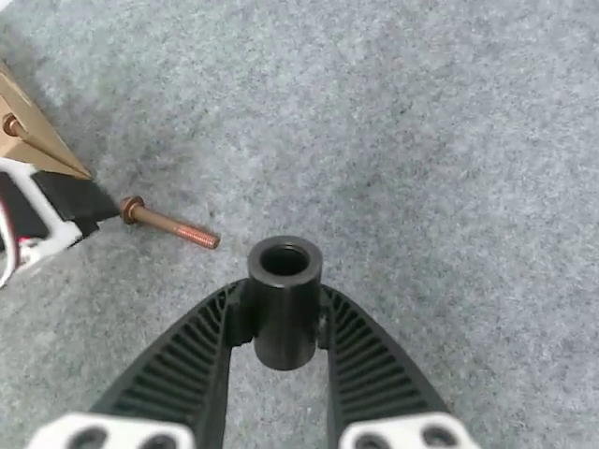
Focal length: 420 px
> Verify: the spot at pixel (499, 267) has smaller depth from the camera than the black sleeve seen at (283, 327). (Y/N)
N
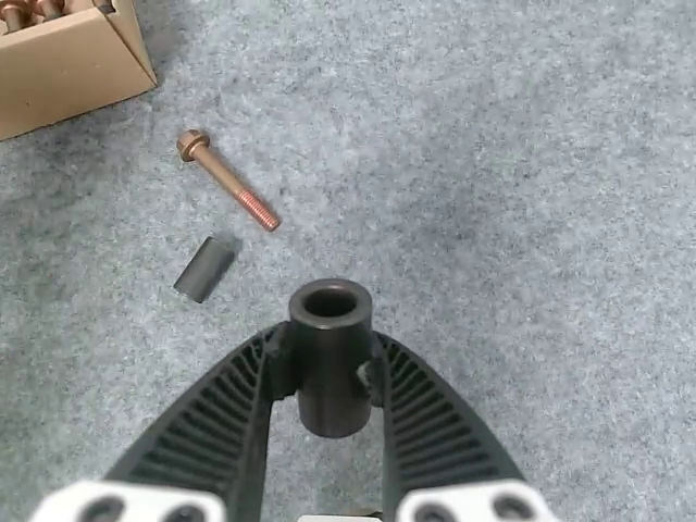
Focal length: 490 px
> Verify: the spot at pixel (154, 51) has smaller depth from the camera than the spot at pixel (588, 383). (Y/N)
N
